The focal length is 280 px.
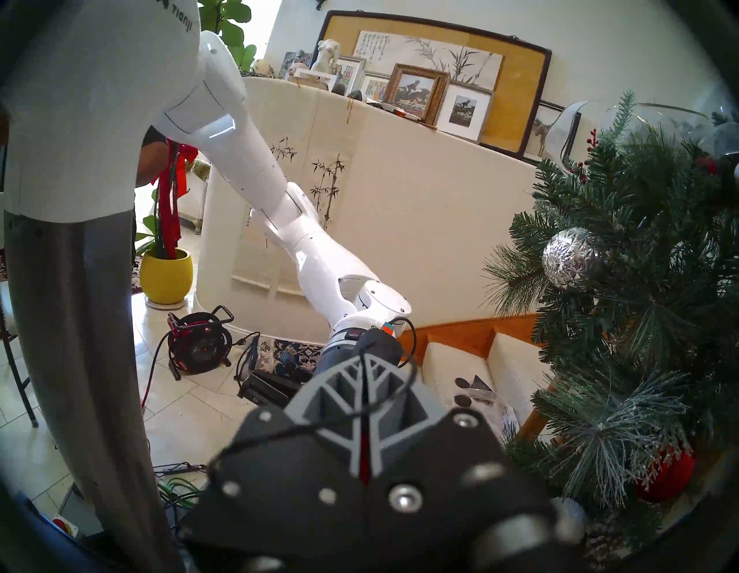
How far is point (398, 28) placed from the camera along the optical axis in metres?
1.51

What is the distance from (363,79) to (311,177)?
0.81 m

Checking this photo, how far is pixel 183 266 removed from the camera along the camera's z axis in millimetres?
1805

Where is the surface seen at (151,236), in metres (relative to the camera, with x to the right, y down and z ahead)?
(-1.430, -0.313, 1.728)

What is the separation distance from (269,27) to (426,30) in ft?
4.26

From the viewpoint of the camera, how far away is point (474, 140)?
149.6 centimetres

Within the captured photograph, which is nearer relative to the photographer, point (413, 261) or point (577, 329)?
point (577, 329)

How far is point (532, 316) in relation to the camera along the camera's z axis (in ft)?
5.38

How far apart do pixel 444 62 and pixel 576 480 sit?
1969 mm

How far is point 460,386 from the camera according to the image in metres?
1.31

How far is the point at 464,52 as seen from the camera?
143.3cm

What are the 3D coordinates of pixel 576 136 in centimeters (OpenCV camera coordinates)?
(122.2, -84.7, 139.7)

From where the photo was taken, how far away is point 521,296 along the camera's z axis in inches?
15.91

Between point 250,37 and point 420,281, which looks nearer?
point 420,281

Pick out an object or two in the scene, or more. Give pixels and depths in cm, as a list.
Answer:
- Christmas-tree-style decoration [640,280]: 19.9 cm

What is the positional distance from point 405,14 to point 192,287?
95.70 inches

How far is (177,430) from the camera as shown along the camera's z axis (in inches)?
42.15
